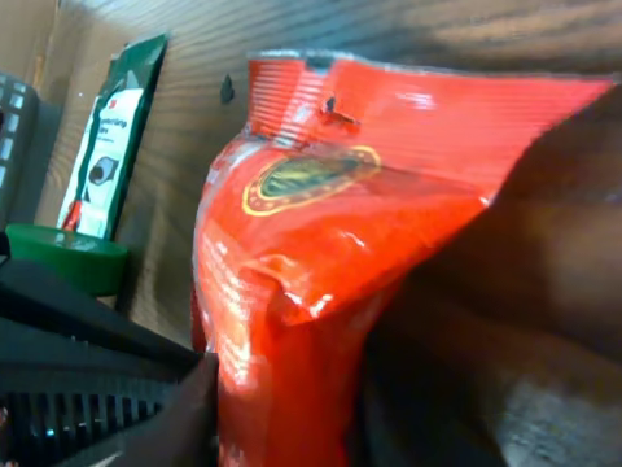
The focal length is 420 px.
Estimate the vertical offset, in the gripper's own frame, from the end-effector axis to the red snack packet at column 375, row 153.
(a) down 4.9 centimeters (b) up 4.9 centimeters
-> b
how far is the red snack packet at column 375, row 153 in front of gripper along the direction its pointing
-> 1.8 centimeters
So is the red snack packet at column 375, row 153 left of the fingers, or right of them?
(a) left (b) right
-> b
